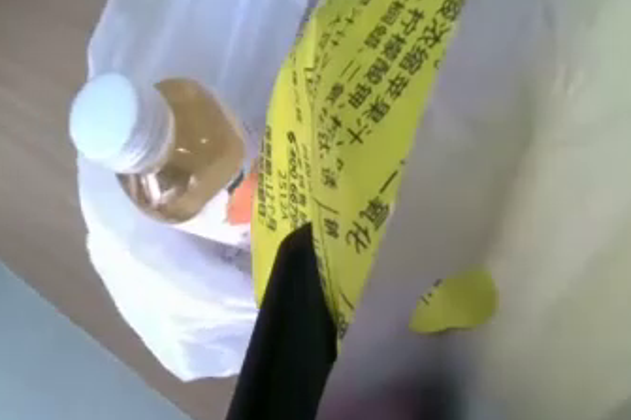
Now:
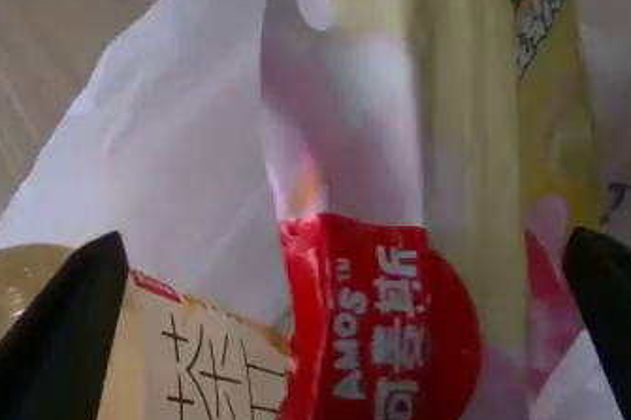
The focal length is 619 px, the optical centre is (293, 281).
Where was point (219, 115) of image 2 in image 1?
[174, 56]
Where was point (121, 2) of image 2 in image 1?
[80, 26]
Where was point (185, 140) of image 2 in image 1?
[161, 79]
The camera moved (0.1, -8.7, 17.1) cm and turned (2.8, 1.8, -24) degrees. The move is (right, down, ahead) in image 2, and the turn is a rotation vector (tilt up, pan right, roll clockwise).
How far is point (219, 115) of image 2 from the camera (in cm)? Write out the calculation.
In image 1: (174, 56)
Lens distortion: small
With the camera's turn undone = (174, 56) rotated by (-2.8, -1.8, 24) degrees = (251, 56)
Shift in y = 56 - 115 = -59 px
Pixels from centre = 56 - 281 = -225 px
Depth = (focal length * move down - pixels from centre * move ahead) / shift = (619 * (-8.7) - (-225) * 17.1) / (-59) = (-5385.3 - (-3847.5)) / (-59) = -1537.8 / (-59) = 26.1 cm
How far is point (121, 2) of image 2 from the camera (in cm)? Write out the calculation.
In image 1: (80, 26)
Lens distortion: small
With the camera's turn undone = (80, 26) rotated by (-2.8, -1.8, 24) degrees = (178, -9)
Shift in x = 178 - 121 = 57 px
Pixels from centre = 178 - 293 = -115 px
Depth = (focal length * move right - pixels from centre * move ahead) / shift = (619 * 0.1 - (-115) * 17.1) / 57 = (61.9 - (-1966.5)) / 57 = 2028.4 / 57 = 35.6 cm
